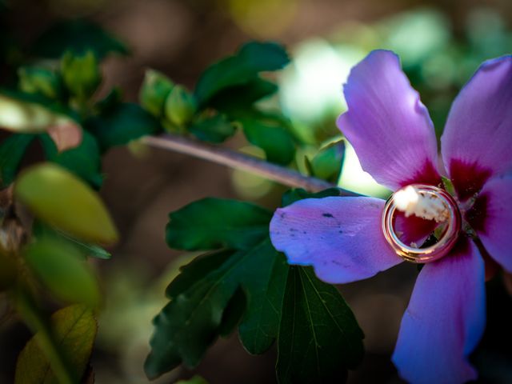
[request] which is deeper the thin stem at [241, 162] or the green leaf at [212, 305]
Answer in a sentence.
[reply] Of the two, the thin stem at [241, 162] and the green leaf at [212, 305], the farther is the thin stem.
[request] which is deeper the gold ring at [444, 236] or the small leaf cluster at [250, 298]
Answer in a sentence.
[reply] Of the two, the gold ring at [444, 236] and the small leaf cluster at [250, 298], the farther is the small leaf cluster.
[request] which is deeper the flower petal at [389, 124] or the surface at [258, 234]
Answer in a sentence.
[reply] Of the two, the flower petal at [389, 124] and the surface at [258, 234], the farther is the surface at [258, 234].
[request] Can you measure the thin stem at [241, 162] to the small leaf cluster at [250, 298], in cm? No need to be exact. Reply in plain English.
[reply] Straight-line distance, the thin stem at [241, 162] to the small leaf cluster at [250, 298]: 6 cm.
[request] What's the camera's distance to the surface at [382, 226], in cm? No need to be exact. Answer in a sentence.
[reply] Measured from the camera, the surface at [382, 226] is 23 cm away.
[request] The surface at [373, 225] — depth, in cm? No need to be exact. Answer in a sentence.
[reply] Measured from the camera, the surface at [373, 225] is 24 cm away.
